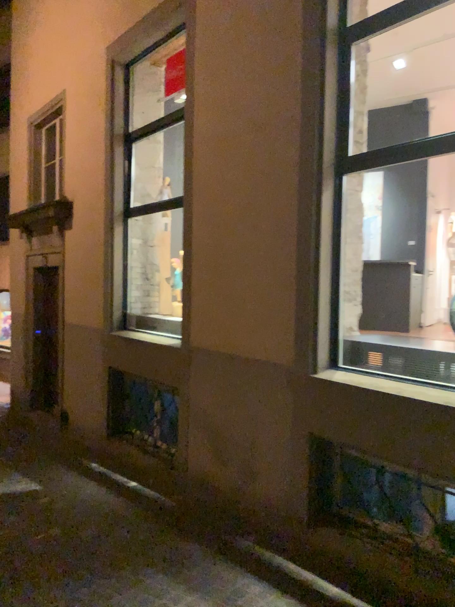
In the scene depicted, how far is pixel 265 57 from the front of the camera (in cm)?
368

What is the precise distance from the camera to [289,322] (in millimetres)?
3490

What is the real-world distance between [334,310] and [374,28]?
180 centimetres

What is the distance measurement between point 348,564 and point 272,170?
8.51ft

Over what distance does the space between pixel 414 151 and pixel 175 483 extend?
10.9ft

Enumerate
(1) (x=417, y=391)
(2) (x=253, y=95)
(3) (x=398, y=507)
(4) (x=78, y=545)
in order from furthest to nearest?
(2) (x=253, y=95) > (4) (x=78, y=545) > (3) (x=398, y=507) > (1) (x=417, y=391)

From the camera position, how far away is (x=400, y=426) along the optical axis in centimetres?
277

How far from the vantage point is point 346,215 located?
3.50m

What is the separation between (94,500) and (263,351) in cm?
193

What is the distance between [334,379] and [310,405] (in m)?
0.27

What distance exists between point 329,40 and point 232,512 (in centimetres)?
341

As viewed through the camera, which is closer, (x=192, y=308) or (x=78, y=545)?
(x=78, y=545)

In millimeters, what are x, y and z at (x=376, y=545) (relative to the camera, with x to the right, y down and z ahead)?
(898, 1484, 3033)

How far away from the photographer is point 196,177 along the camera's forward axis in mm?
4340

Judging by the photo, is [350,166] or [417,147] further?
[350,166]

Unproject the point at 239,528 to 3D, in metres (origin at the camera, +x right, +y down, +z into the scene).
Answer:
(0.09, 1.65, 3.61)

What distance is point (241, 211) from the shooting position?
3.89m

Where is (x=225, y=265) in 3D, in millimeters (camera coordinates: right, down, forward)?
(-11, -250, 4051)

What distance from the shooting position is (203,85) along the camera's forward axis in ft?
14.1

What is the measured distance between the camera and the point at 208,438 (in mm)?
4238

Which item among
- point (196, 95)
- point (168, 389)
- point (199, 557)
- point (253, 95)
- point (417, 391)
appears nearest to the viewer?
point (417, 391)

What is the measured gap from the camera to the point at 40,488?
4453 mm

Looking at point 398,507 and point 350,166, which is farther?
point 350,166
